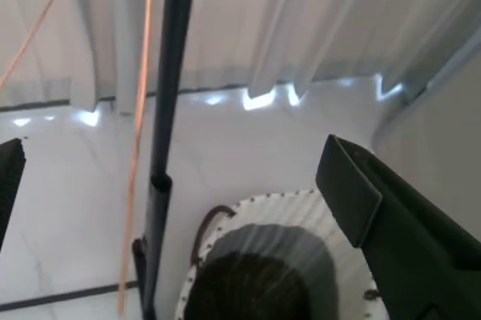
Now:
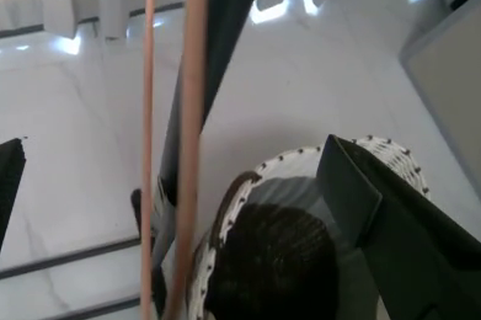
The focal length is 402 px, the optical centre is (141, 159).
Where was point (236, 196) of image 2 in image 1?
[213, 224]
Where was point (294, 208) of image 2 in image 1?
[272, 258]
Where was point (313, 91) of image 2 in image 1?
[295, 166]
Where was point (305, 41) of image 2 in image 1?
[289, 125]
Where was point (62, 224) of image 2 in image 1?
[69, 266]
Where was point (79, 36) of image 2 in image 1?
[98, 110]
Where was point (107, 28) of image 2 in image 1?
[122, 105]
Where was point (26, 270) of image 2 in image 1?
[33, 303]
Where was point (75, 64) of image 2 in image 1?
[93, 133]
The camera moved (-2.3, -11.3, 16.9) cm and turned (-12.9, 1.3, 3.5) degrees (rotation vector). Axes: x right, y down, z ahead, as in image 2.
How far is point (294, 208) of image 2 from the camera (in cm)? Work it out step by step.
In image 1: (272, 258)
Lens distortion: small
With the camera's turn undone = (272, 258) rotated by (12.9, -1.3, -3.5) degrees = (261, 158)
Disparity in y = 158 - 208 = -50 px
Pixels from centre = 158 - 159 = -1 px
Depth = (focal length * move down - pixels from centre * move ahead) / disparity = (402 * (-11.3) - (-1) * 16.9) / (-50) = (-4542.6 - (-16.9)) / (-50) = -4525.7 / (-50) = 90.5 cm
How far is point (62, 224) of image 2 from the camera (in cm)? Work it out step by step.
In image 1: (69, 266)
Lens distortion: small
With the camera's turn undone = (69, 266) rotated by (12.9, -1.3, -3.5) degrees = (66, 178)
Disparity in y = 178 - 224 = -46 px
Pixels from centre = 178 - 159 = 19 px
Depth = (focal length * move down - pixels from centre * move ahead) / disparity = (402 * (-11.3) - 19 * 16.9) / (-46) = (-4542.6 - 321.1) / (-46) = -4863.7 / (-46) = 105.7 cm
